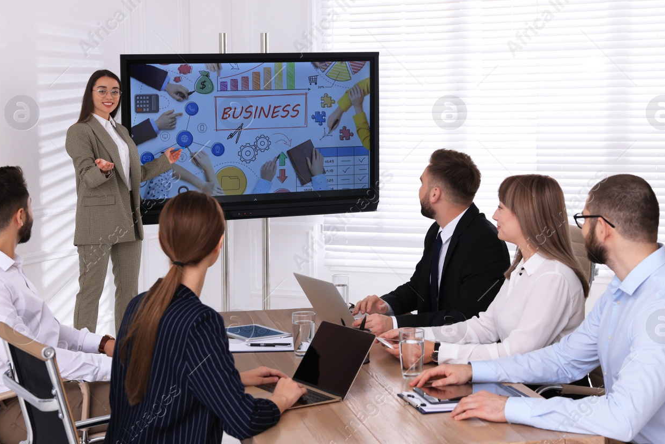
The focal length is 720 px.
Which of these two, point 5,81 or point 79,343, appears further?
point 5,81

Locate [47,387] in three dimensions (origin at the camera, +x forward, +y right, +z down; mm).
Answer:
(1719, -672, 389)

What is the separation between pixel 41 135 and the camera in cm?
441

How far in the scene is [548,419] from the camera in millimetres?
1628

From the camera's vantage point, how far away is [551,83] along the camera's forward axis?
5.16m

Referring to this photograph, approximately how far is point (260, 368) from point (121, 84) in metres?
2.77

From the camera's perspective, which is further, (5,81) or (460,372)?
(5,81)

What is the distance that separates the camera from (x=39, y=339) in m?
2.51

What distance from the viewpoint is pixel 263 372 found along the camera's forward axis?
201 cm

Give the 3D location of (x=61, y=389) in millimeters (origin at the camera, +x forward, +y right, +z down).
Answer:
(1655, -616, 381)

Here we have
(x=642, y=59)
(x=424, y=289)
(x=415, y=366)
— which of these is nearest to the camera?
(x=415, y=366)

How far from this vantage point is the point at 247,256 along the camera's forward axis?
5812mm

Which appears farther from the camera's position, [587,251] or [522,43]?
[522,43]

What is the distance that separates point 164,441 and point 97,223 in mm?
2752

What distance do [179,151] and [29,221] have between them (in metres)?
2.00

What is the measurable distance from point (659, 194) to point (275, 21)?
122 inches

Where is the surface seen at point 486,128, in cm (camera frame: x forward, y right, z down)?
(533, 114, -69)

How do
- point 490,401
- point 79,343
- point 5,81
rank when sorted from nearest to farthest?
1. point 490,401
2. point 79,343
3. point 5,81

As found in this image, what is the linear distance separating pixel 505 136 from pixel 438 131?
50 cm

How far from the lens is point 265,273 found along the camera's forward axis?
5220 mm

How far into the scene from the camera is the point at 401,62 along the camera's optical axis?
18.0ft

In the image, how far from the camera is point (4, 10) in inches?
163

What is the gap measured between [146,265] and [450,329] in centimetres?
336
